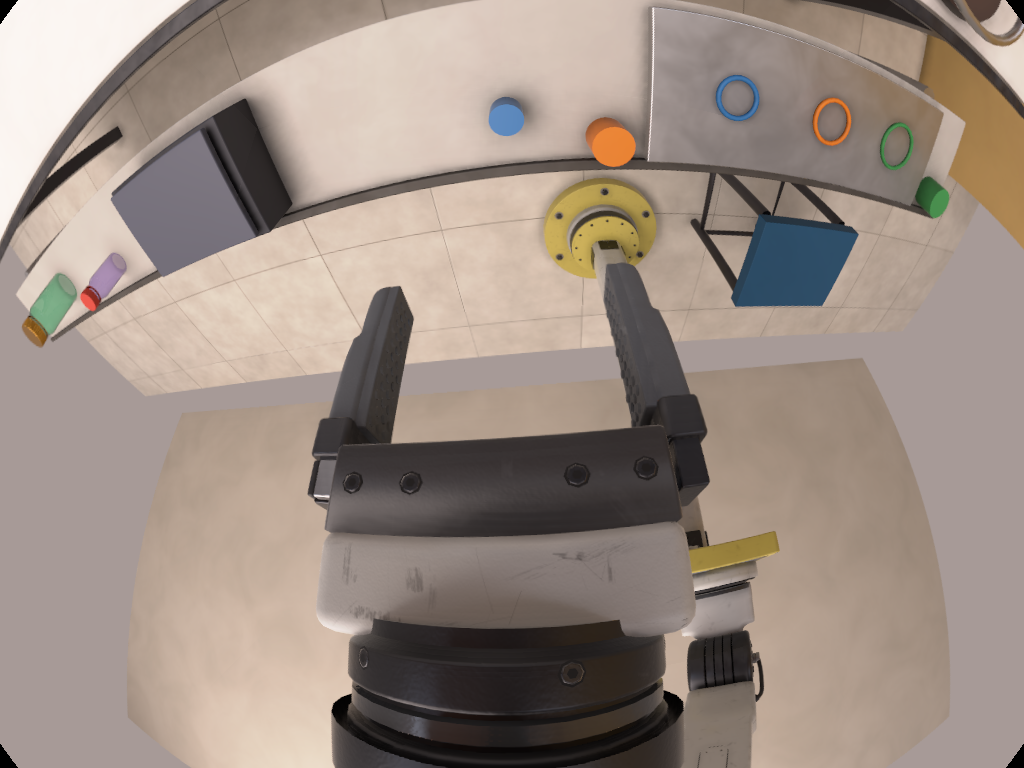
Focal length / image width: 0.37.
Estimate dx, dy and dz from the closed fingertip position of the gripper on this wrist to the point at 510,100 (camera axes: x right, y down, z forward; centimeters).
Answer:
(0.1, -21.3, 13.6)

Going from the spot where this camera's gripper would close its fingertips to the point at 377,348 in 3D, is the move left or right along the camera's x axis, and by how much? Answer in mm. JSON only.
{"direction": "left", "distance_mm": 37}

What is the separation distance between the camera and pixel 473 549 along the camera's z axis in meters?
0.060

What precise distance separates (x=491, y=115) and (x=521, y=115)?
2.5 cm

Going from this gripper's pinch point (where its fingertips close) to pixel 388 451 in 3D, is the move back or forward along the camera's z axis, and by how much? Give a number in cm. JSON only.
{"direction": "back", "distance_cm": 5.3}

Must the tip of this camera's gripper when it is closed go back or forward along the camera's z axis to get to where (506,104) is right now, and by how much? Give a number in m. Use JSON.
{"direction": "forward", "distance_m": 0.125}

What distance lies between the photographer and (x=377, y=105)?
26.8cm

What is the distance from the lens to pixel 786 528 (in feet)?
4.081

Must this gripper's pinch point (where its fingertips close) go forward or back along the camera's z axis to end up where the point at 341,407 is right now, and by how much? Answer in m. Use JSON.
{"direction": "back", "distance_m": 0.032}

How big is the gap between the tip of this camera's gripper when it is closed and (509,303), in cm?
129.3

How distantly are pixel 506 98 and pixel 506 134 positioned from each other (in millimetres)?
39

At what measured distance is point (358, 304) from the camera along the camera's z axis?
1362mm

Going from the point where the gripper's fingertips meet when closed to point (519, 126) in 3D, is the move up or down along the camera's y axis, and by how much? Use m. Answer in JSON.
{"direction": "up", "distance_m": 0.186}

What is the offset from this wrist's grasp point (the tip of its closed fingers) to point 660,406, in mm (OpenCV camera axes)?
(37, 37, -43)

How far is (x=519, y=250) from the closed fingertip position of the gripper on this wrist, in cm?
114.3

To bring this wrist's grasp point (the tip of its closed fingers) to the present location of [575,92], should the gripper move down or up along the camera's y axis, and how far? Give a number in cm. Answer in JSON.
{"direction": "up", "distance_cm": 23.1}

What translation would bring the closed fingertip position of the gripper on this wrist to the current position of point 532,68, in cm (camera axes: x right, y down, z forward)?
(2.1, -24.3, 12.2)

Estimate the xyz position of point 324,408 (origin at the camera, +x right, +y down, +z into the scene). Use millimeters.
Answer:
(-1033, 135, 1902)

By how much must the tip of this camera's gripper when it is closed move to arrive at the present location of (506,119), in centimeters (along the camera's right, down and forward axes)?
(-0.2, -18.9, 13.6)
